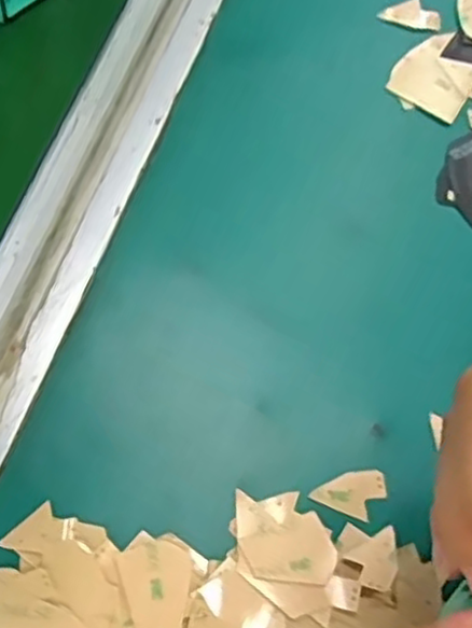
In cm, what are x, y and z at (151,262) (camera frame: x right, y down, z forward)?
(-3.4, -1.9, 28.5)

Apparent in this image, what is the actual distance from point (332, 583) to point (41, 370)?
12.5 cm

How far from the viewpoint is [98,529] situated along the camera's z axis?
235mm

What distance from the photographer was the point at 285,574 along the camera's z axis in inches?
9.35

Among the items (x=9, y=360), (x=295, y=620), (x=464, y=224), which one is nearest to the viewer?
(x=295, y=620)

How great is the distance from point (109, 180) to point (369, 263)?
0.351ft

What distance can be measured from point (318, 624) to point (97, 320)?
132mm

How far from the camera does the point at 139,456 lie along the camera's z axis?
0.834 feet

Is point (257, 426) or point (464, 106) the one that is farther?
point (464, 106)

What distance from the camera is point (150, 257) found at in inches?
11.23

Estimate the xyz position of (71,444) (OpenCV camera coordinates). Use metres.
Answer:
(-0.058, 0.047, 0.250)

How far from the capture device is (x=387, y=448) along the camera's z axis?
26.6 centimetres

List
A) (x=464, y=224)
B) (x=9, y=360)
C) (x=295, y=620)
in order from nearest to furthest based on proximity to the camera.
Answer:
(x=295, y=620)
(x=9, y=360)
(x=464, y=224)

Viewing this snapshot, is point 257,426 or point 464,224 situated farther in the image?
point 464,224

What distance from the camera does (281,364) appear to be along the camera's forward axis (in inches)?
10.80

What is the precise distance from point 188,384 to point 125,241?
0.062m

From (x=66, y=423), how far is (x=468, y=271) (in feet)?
0.543

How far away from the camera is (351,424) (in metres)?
0.268

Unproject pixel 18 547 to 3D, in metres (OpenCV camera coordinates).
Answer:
(-0.072, 0.078, 0.229)

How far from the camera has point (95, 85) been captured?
31.0 centimetres

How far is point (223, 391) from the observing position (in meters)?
0.269
